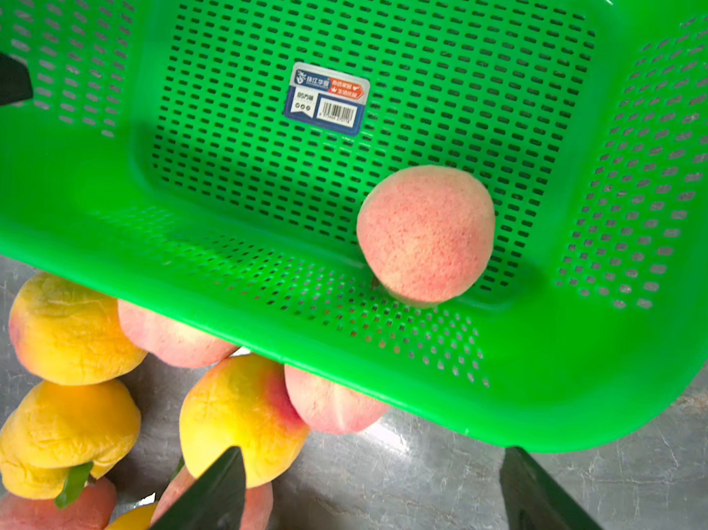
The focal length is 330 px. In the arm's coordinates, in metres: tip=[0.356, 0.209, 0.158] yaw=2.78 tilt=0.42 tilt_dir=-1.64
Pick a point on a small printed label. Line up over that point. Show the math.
Small printed label: pixel (327, 99)
Spot straight below the gripper: (383, 401)
Offset right in the image ≈ -0.047 m
Offset up in the image ≈ 0.158 m
Image right, in the arm's axes = (cos(yaw), sin(yaw)) = (cos(2.78), sin(2.78)) = (-0.935, 0.354)
Image up, in the arm's axes = (-sin(yaw), cos(yaw)) = (-0.354, -0.935)
Move = offset right × image right + offset up × image up = -0.047 × (-0.935, 0.354) + 0.158 × (-0.354, -0.935) = (-0.012, -0.164) m
New position = tip + move = (0.356, 0.209) + (-0.012, -0.164) = (0.344, 0.045) m
Distance to move = √((-0.012)² + (-0.164)²) = 0.164 m
Already lined up (within 0.02 m)? 0.164 ≥ 0.02, so no
